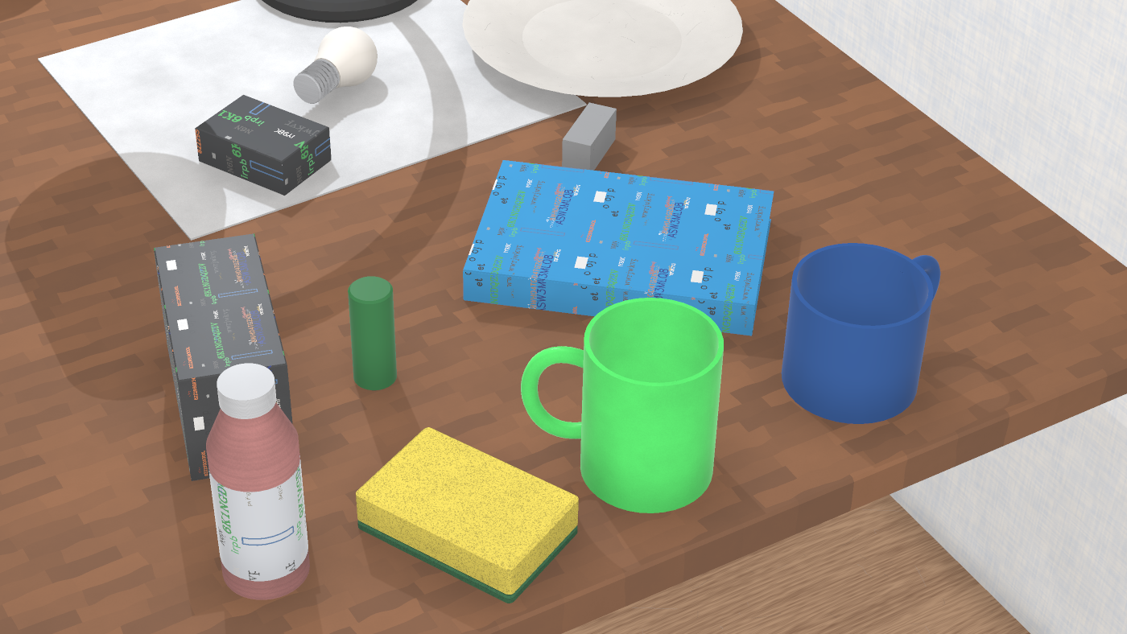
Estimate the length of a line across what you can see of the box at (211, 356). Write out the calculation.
Real size ≈ 6.5 cm
Edge pixels: (170, 364), (282, 345)
Size in the image = √((282 − 170)² + (364 − 345)²) = 114 px
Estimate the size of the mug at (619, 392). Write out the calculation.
Real size ≈ 12.0 cm
Edge pixels: (610, 504), (628, 300)
Size in the image = √((628 − 610)² + (504 − 300)²) = 205 px
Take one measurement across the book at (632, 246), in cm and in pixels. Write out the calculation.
Real size ≈ 19.4 cm
Edge pixels: (478, 228), (763, 263)
Size in the image = √((763 − 478)² + (263 − 228)²) = 287 px
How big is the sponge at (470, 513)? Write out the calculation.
Real size ≈ 11.4 cm
Edge pixels: (381, 469), (556, 556)
Size in the image = √((556 − 381)² + (556 − 469)²) = 195 px
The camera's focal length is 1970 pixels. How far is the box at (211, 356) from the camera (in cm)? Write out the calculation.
Depth = focal length × real size / size in the image = 1970 × 6.5 / 114 = 112.3 cm
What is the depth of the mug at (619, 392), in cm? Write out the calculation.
Depth = focal length × real size / size in the image = 1970 × 12.0 / 205 = 115.3 cm
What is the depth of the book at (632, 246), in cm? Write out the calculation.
Depth = focal length × real size / size in the image = 1970 × 19.4 / 287 = 133.2 cm
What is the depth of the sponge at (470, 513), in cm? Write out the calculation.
Depth = focal length × real size / size in the image = 1970 × 11.4 / 195 = 115.2 cm
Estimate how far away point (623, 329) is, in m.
1.164
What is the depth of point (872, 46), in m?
1.836
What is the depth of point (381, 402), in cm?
123.0
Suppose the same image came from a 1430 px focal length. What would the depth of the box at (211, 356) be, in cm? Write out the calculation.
Depth = focal length × real size / size in the image = 1430 × 6.5 / 114 = 81.5 cm
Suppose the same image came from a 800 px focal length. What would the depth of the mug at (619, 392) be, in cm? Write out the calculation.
Depth = focal length × real size / size in the image = 800 × 12.0 / 205 = 46.8 cm
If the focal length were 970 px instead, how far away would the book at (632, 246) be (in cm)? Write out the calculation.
Depth = focal length × real size / size in the image = 970 × 19.4 / 287 = 65.6 cm
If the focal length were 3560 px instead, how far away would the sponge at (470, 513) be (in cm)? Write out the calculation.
Depth = focal length × real size / size in the image = 3560 × 11.4 / 195 = 208.1 cm
